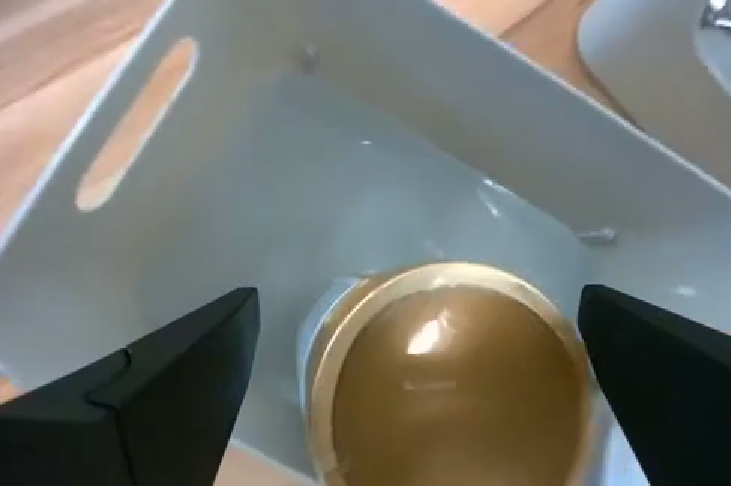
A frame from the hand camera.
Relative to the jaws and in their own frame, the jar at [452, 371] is 5 millimetres to the right, 6 millimetres down and 16 millimetres back.
